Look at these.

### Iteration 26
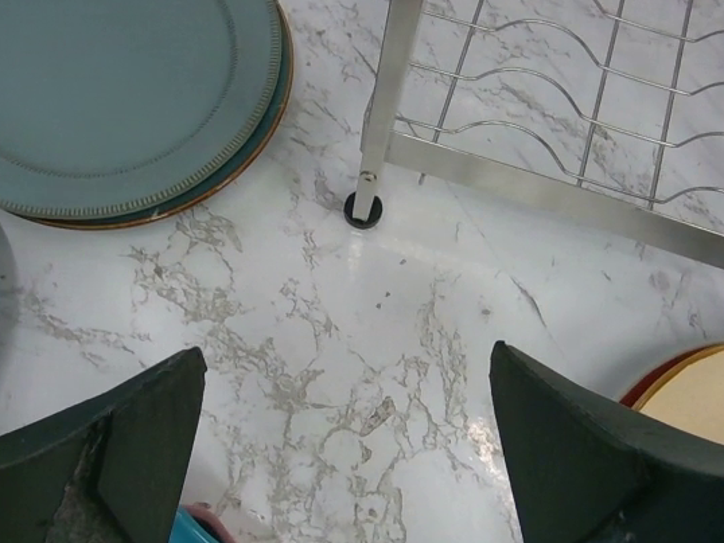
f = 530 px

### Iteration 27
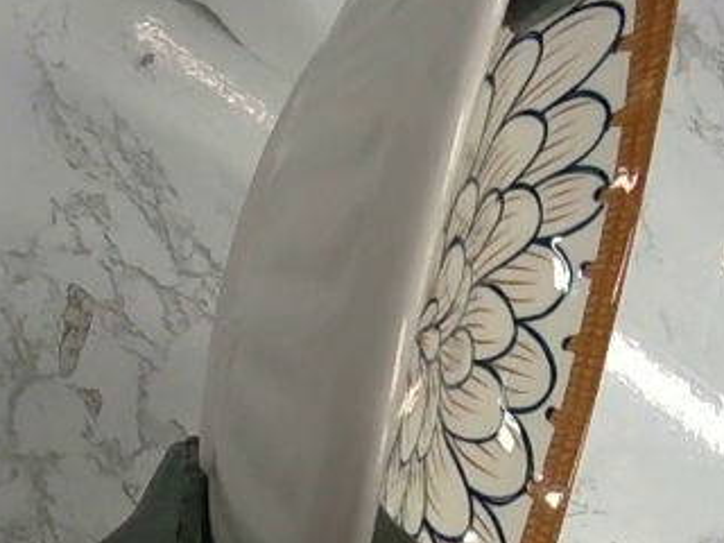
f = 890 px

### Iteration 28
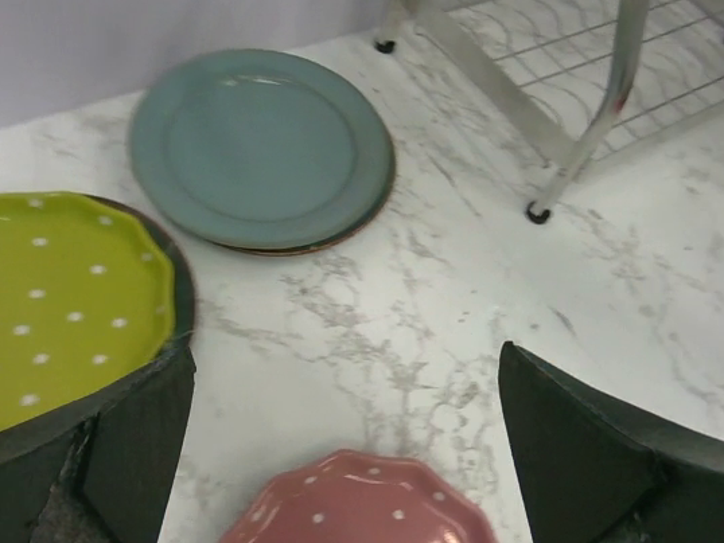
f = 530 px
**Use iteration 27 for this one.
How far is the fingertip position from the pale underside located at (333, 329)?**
7.4cm

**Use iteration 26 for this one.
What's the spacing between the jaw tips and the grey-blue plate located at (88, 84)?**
27.1cm

